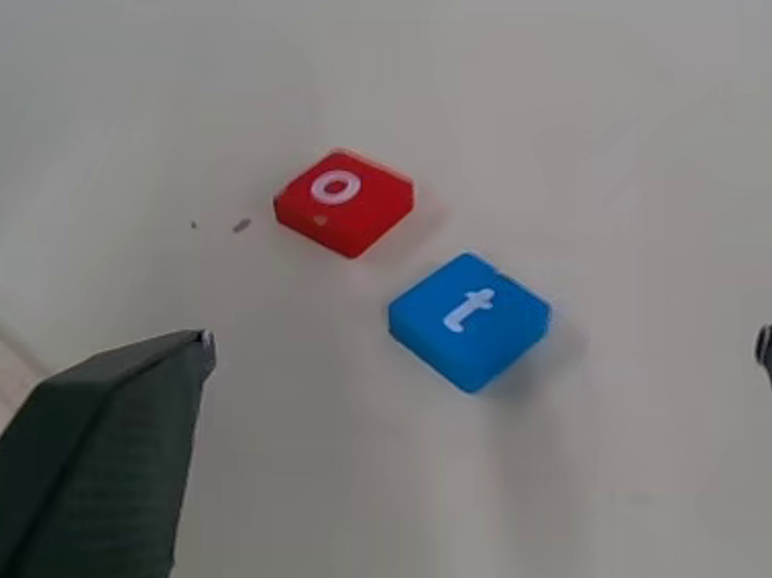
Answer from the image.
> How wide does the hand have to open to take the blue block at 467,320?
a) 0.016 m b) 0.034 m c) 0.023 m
b)
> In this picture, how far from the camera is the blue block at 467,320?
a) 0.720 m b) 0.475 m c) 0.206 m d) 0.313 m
c)
